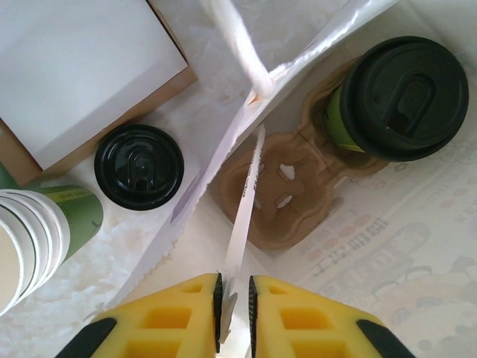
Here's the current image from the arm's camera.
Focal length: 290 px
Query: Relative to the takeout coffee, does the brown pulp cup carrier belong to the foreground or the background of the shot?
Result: the background
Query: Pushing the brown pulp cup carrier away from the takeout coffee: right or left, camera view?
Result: left
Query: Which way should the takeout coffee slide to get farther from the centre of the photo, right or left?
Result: right
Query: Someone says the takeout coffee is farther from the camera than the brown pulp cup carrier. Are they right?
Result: no
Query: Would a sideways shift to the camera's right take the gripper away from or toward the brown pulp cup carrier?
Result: toward
